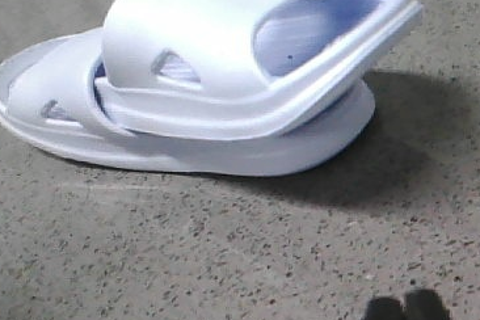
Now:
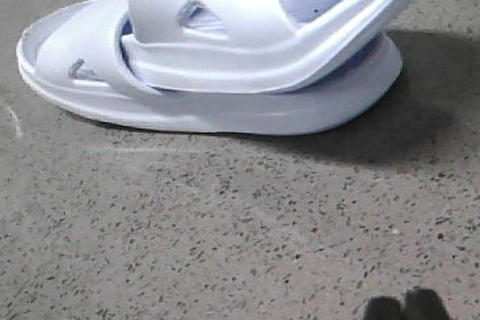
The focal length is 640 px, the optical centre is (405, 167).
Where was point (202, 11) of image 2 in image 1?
[176, 61]
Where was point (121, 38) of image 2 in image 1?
[94, 81]
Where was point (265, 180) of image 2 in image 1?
[239, 222]
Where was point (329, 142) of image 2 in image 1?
[304, 183]
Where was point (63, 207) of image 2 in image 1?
[35, 248]
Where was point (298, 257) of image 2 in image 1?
[272, 302]
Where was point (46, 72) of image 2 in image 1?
[18, 111]
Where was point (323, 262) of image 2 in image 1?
[297, 308]
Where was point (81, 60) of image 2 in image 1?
[54, 101]
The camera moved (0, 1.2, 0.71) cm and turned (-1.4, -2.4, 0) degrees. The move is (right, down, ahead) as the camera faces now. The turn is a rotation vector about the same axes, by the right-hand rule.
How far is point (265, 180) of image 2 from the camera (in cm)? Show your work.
Same point in image 1: (239, 222)
Lens distortion: small
With the camera's turn undone = (239, 222) rotated by (1.4, 2.4, 0) degrees = (268, 206)
Disparity in y = 206 - 180 = 26 px
Pixels from centre = 206 - 167 = 39 px
Depth = (focal length × move down - pixels from centre × move ahead) / disparity = (640 × 1.2 - 39 × 0.71) / 26 = (768 - 27.69) / 26 = 740.31 / 26 = 28.5 cm
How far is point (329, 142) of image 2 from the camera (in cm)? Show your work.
Same point in image 1: (304, 183)
Lens distortion: small
With the camera's turn undone = (304, 183) rotated by (1.4, 2.4, 0) degrees = (331, 167)
Disparity in y = 167 - 142 = 25 px
Pixels from centre = 167 - 167 = 0 px
Depth = (focal length × move down - pixels from centre × move ahead) / disparity = (640 × 1.2 - 0 × 0.71) / 25 = (768 - 0) / 25 = 768 / 25 = 30.7 cm
